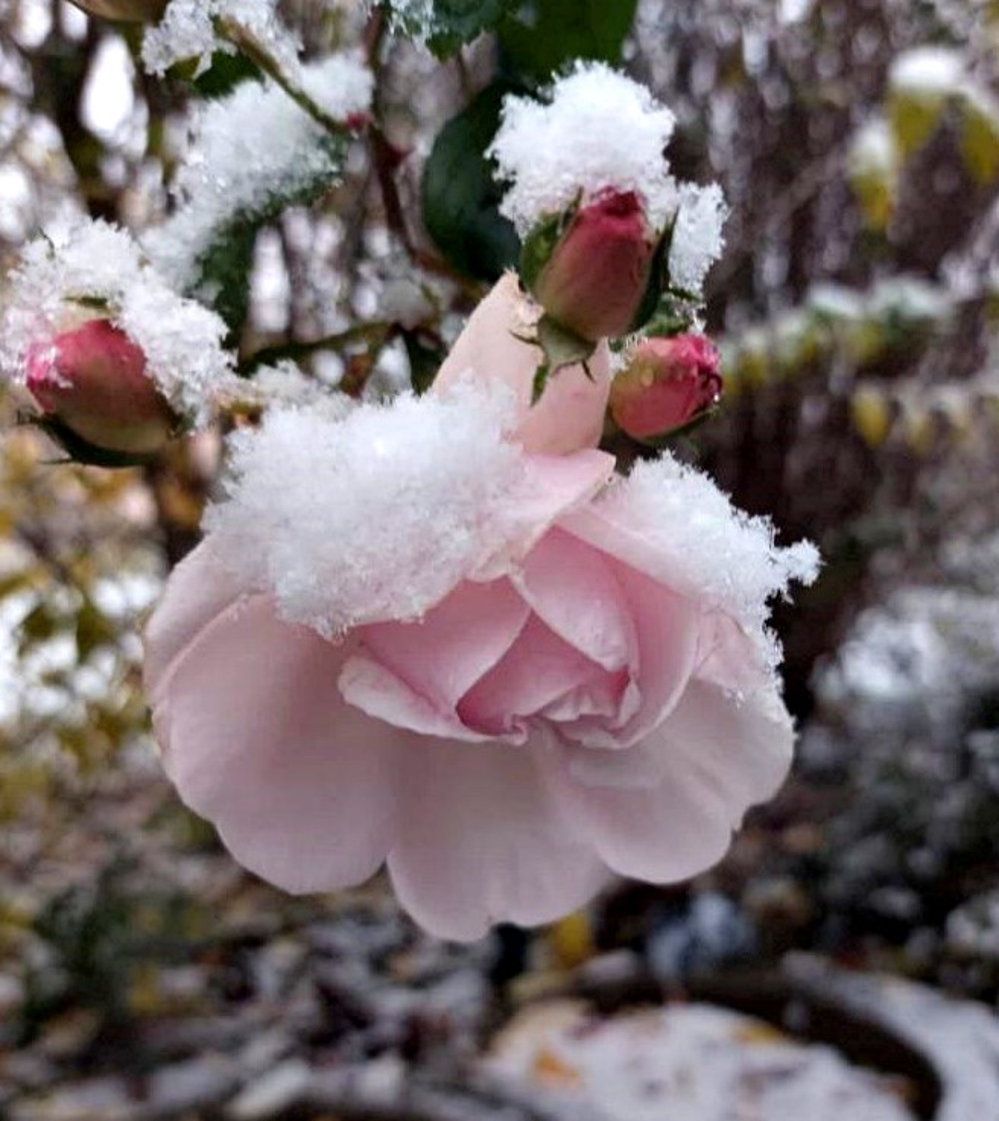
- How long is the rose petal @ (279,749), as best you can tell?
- 1.7 inches
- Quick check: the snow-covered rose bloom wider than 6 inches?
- no
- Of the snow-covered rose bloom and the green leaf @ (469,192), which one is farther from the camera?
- the green leaf
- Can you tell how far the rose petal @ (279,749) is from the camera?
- 11.6 inches
